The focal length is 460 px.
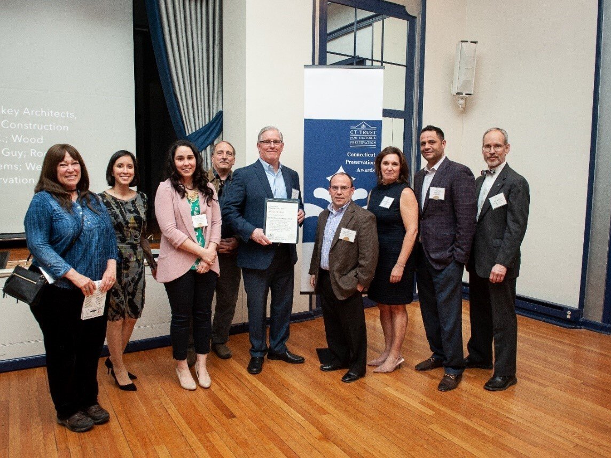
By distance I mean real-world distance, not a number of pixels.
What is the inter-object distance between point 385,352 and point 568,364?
1385mm

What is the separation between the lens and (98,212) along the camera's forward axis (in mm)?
2345

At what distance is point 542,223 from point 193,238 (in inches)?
141

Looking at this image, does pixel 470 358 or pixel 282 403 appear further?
pixel 470 358

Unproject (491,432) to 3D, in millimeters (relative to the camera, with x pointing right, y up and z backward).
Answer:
(985, -1080, -2482)

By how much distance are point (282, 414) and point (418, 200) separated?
1.62 m

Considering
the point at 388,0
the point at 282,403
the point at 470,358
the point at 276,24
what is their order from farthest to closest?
the point at 388,0
the point at 276,24
the point at 470,358
the point at 282,403

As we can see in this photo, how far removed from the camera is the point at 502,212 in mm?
2911

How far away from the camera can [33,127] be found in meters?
3.80

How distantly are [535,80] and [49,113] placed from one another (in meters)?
4.57

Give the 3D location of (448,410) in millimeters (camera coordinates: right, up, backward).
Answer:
(834, -1060, -2732)

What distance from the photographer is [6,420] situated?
8.22ft

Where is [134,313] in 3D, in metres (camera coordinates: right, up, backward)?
(-1.07, -0.53, -2.86)

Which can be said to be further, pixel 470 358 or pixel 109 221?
pixel 470 358

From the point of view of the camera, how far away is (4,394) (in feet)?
9.24

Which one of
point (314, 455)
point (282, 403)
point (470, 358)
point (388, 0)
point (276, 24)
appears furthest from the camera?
point (388, 0)

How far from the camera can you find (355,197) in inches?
147

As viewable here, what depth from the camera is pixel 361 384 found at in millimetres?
3058

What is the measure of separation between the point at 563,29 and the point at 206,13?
11.0ft

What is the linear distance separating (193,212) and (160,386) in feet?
3.76

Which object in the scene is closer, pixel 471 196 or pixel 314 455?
pixel 314 455

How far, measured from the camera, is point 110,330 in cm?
280

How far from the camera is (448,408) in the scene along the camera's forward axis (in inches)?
109
